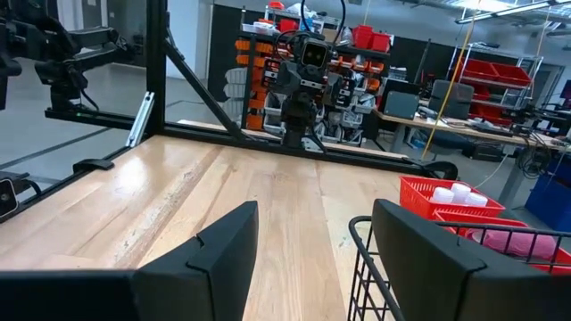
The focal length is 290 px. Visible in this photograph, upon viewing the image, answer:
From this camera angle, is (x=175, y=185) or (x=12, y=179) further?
(x=175, y=185)

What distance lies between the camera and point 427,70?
464.3cm

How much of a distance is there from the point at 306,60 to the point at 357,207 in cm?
30.2

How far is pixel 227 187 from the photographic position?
0.53m

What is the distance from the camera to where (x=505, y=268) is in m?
0.06

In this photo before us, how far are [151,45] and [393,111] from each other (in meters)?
1.94

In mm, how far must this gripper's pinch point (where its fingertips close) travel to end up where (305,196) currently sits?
444

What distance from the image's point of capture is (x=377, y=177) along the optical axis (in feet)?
2.32

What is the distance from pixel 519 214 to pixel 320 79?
3.18m

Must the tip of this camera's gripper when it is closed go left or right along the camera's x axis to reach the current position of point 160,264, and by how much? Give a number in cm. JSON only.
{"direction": "left", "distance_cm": 3.7}

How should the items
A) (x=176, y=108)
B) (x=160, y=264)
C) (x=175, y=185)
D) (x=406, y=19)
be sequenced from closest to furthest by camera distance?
(x=160, y=264) → (x=175, y=185) → (x=176, y=108) → (x=406, y=19)

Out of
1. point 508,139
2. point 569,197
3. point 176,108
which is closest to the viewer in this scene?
point 508,139

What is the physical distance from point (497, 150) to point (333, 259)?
455.0 centimetres

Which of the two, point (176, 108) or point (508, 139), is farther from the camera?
point (176, 108)

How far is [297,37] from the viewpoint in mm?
591

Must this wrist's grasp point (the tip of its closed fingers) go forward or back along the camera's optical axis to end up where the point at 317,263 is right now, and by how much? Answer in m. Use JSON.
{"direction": "forward", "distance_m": 0.264}

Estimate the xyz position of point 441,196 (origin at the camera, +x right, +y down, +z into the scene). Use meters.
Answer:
(0.268, 0.061, 0.497)

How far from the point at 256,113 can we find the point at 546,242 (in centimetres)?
257.2

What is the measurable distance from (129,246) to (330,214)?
30.7 cm

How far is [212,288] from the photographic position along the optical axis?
60 mm

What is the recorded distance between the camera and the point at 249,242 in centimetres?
8.8

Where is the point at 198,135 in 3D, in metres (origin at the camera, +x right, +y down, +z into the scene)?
(-0.228, -0.069, 0.742)

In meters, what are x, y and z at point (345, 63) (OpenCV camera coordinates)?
(0.451, -0.751, 2.197)

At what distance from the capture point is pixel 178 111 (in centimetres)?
396.4

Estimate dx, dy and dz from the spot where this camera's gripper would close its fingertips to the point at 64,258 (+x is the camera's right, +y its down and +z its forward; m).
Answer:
(-0.255, 0.088, 0.204)

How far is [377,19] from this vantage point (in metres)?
4.68

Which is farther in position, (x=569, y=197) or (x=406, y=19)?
(x=406, y=19)
